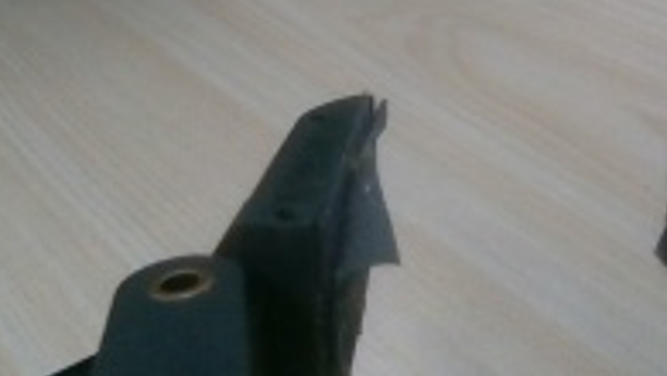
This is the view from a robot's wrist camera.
| the spot at (138, 230) depth (from camera) | 192 mm. |
| dist the spot at (415, 172) to the spot at (138, 230) | 69 mm. |
| the spot at (80, 56) range from camera | 252 mm. |
| camera depth of the spot at (463, 230) | 176 mm. |
| the spot at (53, 196) depth (from camera) | 205 mm. |
| sensor-to-spot at (401, 240) distance | 177 mm. |
| measured depth of the spot at (32, 323) | 177 mm. |
